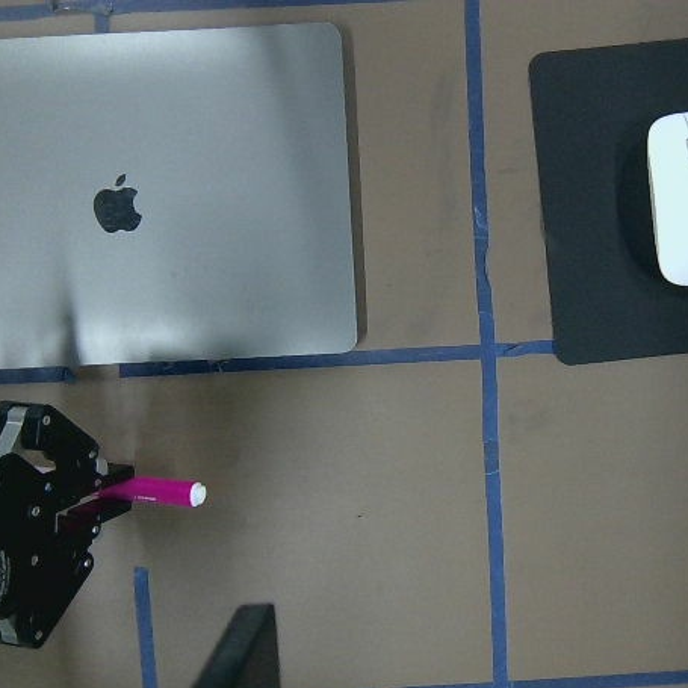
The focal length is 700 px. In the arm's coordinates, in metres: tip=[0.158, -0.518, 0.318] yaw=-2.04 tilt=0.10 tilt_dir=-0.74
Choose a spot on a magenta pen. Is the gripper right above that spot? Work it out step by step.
Magenta pen: at (150, 490)
Where the gripper would land: (444, 447)
Error right in the image ~ -0.181 m
Error up in the image ~ -0.015 m
Image right, in the arm's axes = (cos(yaw), sin(yaw)) = (cos(-2.04), sin(-2.04)) = (-0.452, -0.892)
Image up, in the arm's axes = (-sin(yaw), cos(yaw)) = (0.892, -0.452)
Move = error right * image right + error up * image up = -0.181 * (-0.452, -0.892) + (-0.015) * (0.892, -0.452) = (0.068, 0.168) m
Target = tip + move = (0.158, -0.518) + (0.068, 0.168) = (0.226, -0.350) m
Distance to move = sqrt(0.068**2 + 0.168**2) = 0.181 m
Lined up (within 0.02 m)? 0.181 >= 0.02, so no
